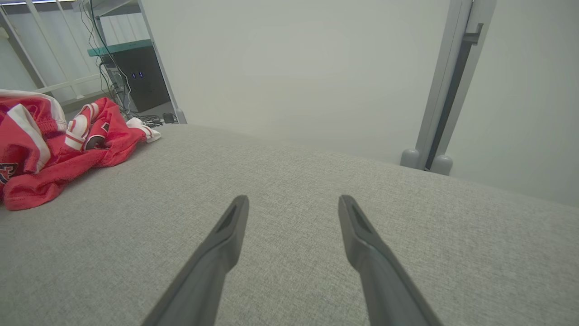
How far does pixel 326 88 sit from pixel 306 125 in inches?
5.09

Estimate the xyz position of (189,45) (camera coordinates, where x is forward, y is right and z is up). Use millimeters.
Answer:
(780, -351, 480)

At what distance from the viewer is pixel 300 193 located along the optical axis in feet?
0.780

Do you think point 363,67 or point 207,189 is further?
point 363,67

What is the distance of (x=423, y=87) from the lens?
1.562 feet

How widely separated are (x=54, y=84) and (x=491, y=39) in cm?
316.2

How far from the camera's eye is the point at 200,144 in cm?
38.0

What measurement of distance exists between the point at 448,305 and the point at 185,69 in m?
1.017

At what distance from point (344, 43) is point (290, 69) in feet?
0.553

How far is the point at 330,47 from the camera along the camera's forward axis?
1.758 ft

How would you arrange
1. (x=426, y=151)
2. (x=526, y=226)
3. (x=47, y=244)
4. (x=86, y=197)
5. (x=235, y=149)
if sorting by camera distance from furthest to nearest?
(x=426, y=151), (x=235, y=149), (x=86, y=197), (x=47, y=244), (x=526, y=226)

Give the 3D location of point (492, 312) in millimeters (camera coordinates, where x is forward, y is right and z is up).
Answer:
(127, 122, -78)

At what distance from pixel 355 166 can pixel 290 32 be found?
1.533 ft

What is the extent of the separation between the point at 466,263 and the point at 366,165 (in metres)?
0.159

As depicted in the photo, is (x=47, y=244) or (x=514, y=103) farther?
(x=514, y=103)

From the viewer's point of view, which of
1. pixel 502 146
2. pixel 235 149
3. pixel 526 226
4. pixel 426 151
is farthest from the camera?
pixel 426 151

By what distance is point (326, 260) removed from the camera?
0.166 m

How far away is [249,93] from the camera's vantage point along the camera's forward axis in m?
0.751

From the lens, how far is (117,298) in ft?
0.508

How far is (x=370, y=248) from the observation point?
76mm

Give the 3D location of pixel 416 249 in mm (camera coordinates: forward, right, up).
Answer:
(169, 98, -52)

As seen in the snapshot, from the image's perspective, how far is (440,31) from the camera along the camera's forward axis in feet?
1.357

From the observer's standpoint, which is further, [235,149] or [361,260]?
[235,149]
